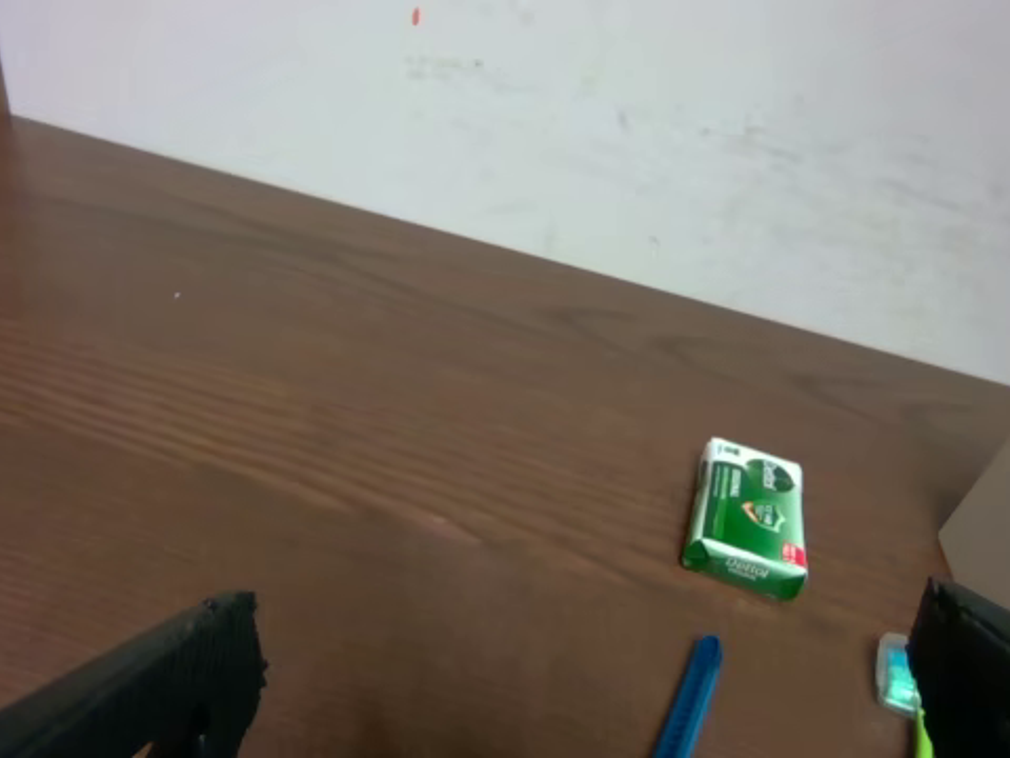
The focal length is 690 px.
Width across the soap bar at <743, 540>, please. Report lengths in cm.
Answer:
roughly 5.6 cm
